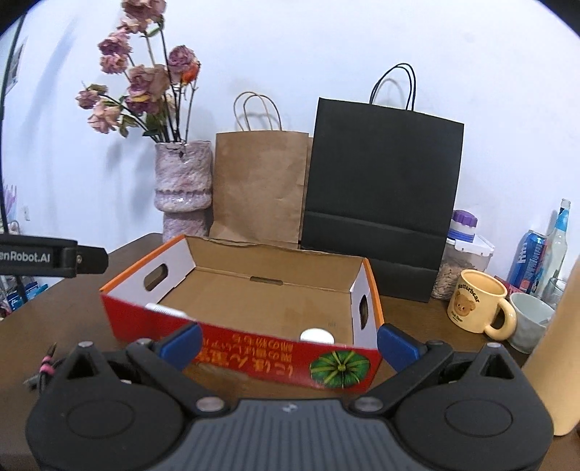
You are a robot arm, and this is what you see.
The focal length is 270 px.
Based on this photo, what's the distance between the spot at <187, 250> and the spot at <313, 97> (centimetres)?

Approximately 39 centimetres.

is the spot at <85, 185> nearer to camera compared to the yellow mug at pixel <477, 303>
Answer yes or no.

No.

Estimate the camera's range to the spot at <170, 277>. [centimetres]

Approximately 41 centimetres.

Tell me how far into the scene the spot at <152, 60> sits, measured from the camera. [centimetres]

Approximately 50 centimetres.

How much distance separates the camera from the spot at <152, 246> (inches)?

Approximately 23 inches.

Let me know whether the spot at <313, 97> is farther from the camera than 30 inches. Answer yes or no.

No.

